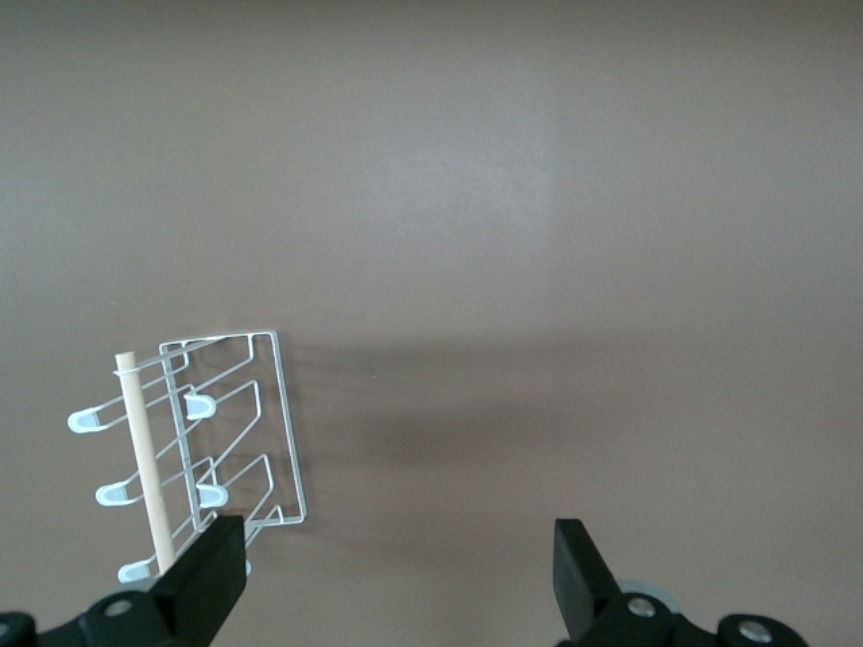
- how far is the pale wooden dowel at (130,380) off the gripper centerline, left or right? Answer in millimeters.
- Close to 236 millimeters left.
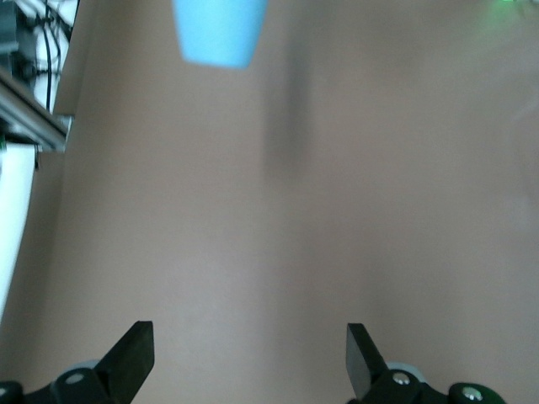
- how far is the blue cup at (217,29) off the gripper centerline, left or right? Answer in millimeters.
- Close to 40 millimeters left.
